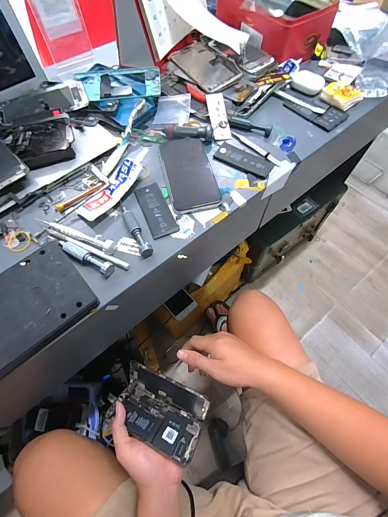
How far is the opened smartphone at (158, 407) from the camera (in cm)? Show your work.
Edge pixels: (119, 394), (200, 434)
Real size across the line of sight ≈ 15.2 cm
Apparent size = √((200 − 119)² + (434 − 394)²) = 90 px
Focal length ≈ 250 px
Distance = focal length × real size ÷ apparent size = 250 × 15.2 ÷ 90 = 42.2 cm
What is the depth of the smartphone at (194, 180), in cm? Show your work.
Edge pixels: (180, 138), (198, 209)
Real size across the line of sight ≈ 11.6 cm
Apparent size = √((198 − 180)² + (209 − 138)²) = 73 px
Distance = focal length × real size ÷ apparent size = 250 × 11.6 ÷ 73 = 39.7 cm
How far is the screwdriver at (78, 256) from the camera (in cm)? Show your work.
Edge pixels: (50, 235), (113, 272)
Real size across the line of sight ≈ 9.5 cm
Apparent size = √((113 − 50)² + (272 − 235)²) = 73 px
Distance = focal length × real size ÷ apparent size = 250 × 9.5 ÷ 73 = 32.5 cm
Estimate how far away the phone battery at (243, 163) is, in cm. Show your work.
Edge pixels: (216, 149), (270, 172)
Real size across the line of sight ≈ 9.5 cm
Apparent size = √((270 − 216)² + (172 − 149)²) = 59 px
Distance = focal length × real size ÷ apparent size = 250 × 9.5 ÷ 59 = 40.3 cm
